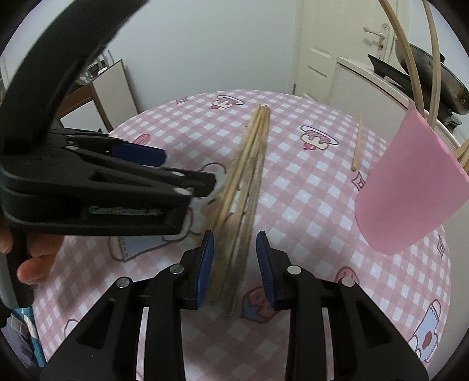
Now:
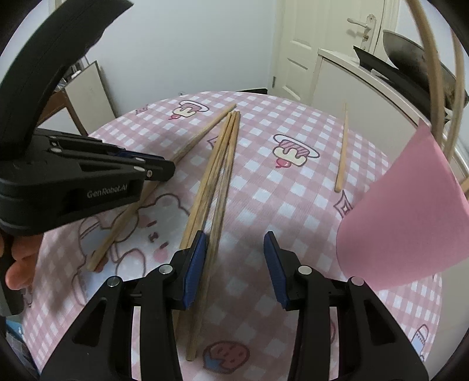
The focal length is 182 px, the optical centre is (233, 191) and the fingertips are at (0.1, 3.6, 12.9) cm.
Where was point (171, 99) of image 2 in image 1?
[208, 93]
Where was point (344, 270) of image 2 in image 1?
[364, 230]
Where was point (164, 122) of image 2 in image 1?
[205, 110]
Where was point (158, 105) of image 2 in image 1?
[197, 97]
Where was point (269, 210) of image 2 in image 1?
[299, 179]
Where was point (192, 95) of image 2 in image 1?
[227, 92]
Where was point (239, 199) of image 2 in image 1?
[275, 169]
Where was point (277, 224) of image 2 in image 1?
[306, 189]
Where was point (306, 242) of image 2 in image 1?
[331, 205]
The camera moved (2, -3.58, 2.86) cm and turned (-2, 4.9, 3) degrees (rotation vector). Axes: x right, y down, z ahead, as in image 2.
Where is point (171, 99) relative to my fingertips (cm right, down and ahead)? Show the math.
In image 1: (208, 93)
Lens distortion: too large to triangulate
Depth ~ 24.8 cm
Right of the camera ~ -9.8 cm
Down from the camera ~ -14.5 cm
From the fingertips = (right, down, depth) - fingertips = (-9.8, -14.5, 24.8) - (0.1, 3.6, 12.9) = (-9.9, -18.1, 11.9) cm
Is that point where the fingertips would close? no
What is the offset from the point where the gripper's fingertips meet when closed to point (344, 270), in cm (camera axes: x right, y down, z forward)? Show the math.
In image 1: (364, 230)
Lens distortion: too large to triangulate
Depth ~ 10.9 cm
Right of the camera ~ 8.4 cm
Down from the camera ~ 6.0 cm
From the fingertips = (right, down, depth) - fingertips = (8.4, 6.0, 10.9) - (0.1, 3.6, 12.9) = (8.3, 2.4, -2.0) cm
Is that point where the fingertips would close? no
